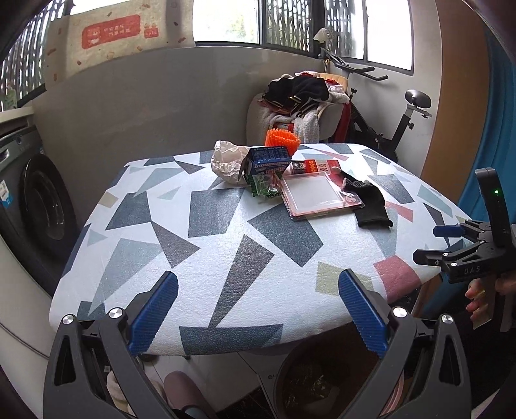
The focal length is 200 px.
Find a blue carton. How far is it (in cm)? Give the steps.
Pixel: (260, 160)
Endpoints: (241, 163), (291, 157)
Size in the image = sqrt((291 - 241)^2 + (163 - 157)^2) = 50 px
Real size: about 10.2 cm
Depth = focal length * real size / size in the image = 200 * 10.2 / 50 = 40.8 cm
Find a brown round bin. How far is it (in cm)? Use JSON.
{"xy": [337, 357], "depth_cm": 37.2}
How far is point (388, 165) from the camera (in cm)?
55.0
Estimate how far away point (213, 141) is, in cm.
127.3
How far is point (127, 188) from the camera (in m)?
0.445
